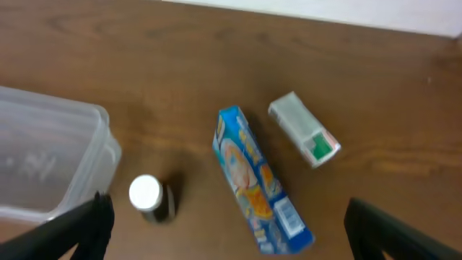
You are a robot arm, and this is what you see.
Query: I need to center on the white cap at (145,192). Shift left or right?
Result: left
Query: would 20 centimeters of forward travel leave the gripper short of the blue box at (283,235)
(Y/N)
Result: N.
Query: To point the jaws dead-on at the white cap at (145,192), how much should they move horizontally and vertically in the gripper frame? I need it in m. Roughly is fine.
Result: left: 0.08, down: 0.08
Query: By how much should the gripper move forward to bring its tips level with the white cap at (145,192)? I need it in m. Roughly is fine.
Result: 0.11
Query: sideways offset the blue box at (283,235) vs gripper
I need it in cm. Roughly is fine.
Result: right: 5
